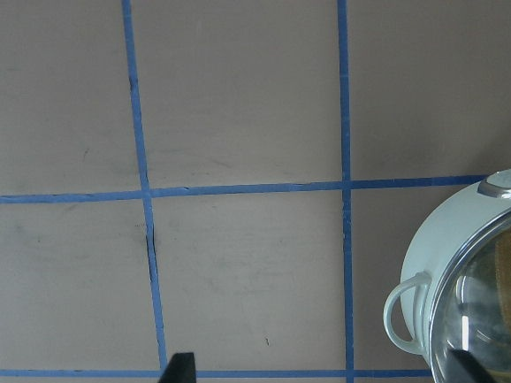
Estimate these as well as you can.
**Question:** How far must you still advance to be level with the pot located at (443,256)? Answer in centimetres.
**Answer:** Approximately 20.9 cm.

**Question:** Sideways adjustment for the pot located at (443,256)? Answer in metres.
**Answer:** For the pot located at (443,256): 0.130 m to the right.

